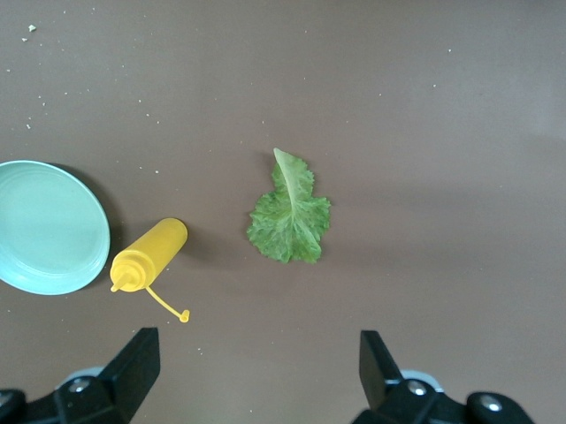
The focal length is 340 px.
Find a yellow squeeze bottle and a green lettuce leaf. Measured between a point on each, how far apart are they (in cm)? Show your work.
Yellow squeeze bottle: at (136, 267), depth ≈ 35.9 cm
Green lettuce leaf: at (289, 218), depth ≈ 47.7 cm
Gap in the image plane ≈ 17.0 cm
Depth gap = 47.7 − 35.9 = 11.8 cm
Straight-line distance = √(gap in the image plane² + depth gap²) = √(17.0² + 11.8²) = 20.7 cm
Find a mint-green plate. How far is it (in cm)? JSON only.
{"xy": [54, 223], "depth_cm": 49.2}
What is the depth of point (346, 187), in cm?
48.7
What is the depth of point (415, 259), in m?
0.518
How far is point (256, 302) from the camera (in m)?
0.536
